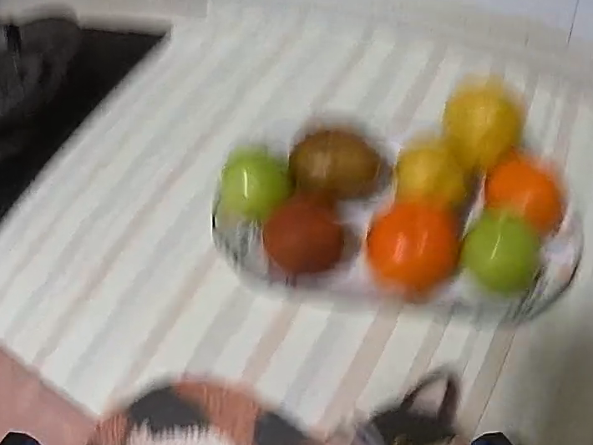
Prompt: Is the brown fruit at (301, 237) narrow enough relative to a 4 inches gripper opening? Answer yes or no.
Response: yes

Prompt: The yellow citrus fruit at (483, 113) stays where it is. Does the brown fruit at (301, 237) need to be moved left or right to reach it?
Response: right

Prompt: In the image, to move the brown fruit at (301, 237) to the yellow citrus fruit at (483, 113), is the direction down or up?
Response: up

